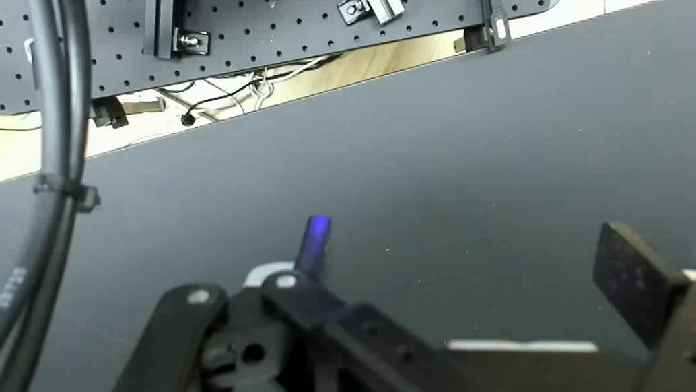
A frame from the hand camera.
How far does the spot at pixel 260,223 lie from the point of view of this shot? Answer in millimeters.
Approximately 611 millimeters.
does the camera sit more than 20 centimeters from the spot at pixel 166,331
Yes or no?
No
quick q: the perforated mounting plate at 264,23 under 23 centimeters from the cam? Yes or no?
No
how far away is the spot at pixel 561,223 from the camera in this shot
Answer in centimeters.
Approximately 60.0 centimeters.
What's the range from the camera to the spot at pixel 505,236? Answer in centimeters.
Looks like 60.7 centimeters.
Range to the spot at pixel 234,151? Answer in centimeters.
Around 59.1 centimeters.
